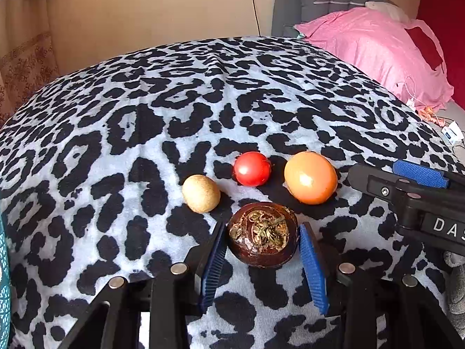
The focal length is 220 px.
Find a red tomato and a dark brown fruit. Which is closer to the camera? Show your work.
Red tomato: pixel (252, 168), depth ≈ 16.0 cm
Dark brown fruit: pixel (262, 229), depth ≈ 10.9 cm
Comparison: 10.9 < 16.0
Closer: dark brown fruit
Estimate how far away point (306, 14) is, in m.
1.330
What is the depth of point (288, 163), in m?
0.163
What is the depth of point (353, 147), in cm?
21.8
